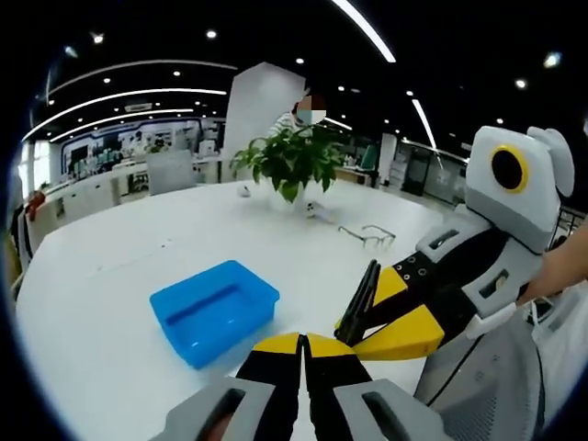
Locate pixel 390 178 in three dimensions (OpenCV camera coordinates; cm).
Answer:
(240.1, -167.5, 489.0)

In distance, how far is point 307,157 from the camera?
22.60 inches

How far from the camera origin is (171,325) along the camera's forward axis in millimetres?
222

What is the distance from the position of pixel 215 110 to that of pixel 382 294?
5675 millimetres

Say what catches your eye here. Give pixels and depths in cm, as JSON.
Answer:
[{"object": "leafy potted plant", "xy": [289, 162], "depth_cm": 53.9}, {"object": "blue container", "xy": [216, 307], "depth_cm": 28.1}]

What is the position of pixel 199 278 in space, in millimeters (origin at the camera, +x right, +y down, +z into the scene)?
(-168, 65, 273)

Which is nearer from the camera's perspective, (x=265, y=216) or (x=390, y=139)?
(x=265, y=216)

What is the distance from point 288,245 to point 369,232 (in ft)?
1.032

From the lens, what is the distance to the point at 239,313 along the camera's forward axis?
281 millimetres

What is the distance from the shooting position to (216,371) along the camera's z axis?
186 millimetres

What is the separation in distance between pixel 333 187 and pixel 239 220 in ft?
2.805

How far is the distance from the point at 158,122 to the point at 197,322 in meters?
5.331

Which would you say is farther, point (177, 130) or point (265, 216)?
point (177, 130)

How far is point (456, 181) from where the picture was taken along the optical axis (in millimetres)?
3963

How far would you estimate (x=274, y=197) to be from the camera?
0.723 meters

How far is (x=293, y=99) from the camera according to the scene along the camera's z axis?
8.962 feet

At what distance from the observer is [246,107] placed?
261.9 centimetres

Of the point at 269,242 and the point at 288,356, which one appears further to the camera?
the point at 269,242
